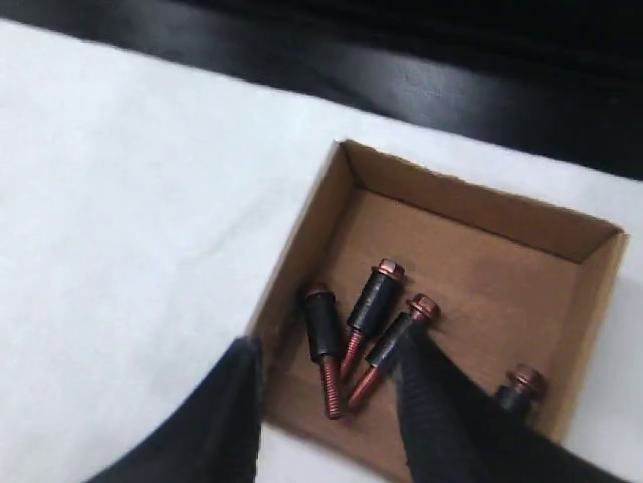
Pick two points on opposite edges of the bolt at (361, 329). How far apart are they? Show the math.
Physical size ~ 7.8 cm
Endpoints: (340, 374), (394, 262)
Size in the image = sqrt((394 - 340)**2 + (374 - 262)**2) = 124 px
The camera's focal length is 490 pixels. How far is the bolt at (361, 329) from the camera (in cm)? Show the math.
Depth = focal length * physical size / size in the image = 490 * 7.8 / 124 = 30.8 cm
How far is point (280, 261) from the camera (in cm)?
29.2
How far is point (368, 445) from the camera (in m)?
0.299
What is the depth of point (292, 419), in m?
0.313
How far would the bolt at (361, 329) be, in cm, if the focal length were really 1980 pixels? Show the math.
Depth = focal length * physical size / size in the image = 1980 * 7.8 / 124 = 124.5 cm
